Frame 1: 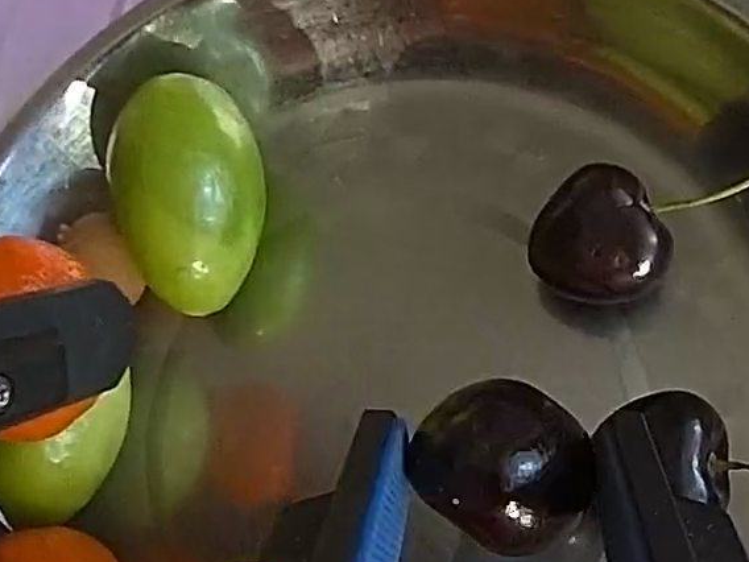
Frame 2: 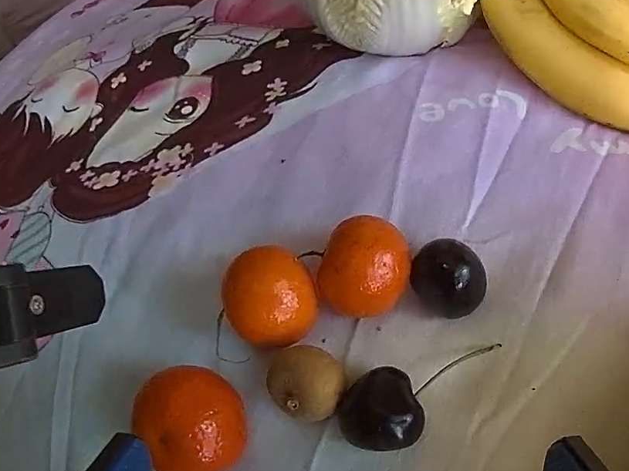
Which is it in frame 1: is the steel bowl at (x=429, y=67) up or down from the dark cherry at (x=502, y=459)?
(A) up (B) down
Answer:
(A)
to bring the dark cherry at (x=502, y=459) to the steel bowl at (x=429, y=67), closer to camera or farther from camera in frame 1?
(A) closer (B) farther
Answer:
(B)
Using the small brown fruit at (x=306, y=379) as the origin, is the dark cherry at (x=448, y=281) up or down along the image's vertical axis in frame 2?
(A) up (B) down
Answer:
(A)
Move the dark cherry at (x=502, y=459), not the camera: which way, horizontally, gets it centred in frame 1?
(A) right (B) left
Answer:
(B)
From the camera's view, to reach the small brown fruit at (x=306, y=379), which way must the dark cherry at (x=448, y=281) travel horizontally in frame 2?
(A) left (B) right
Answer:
(A)
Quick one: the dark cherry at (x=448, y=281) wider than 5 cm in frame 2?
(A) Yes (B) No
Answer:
(B)
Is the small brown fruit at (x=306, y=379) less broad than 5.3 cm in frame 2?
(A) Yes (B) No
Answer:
(A)
